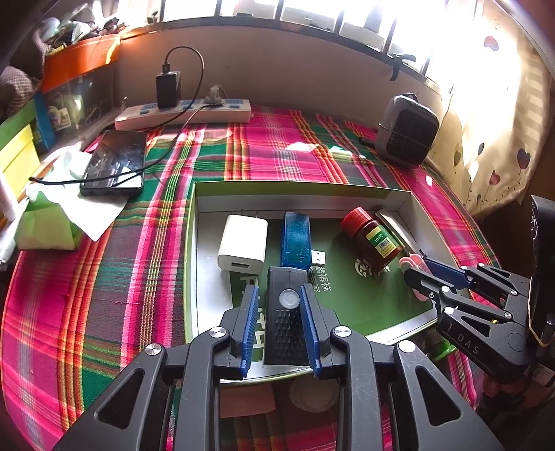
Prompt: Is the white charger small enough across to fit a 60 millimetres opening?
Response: Yes

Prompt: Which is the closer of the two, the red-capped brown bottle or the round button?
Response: The round button

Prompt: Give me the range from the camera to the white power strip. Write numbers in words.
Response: Three hundred six millimetres

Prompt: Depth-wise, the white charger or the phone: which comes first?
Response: The white charger

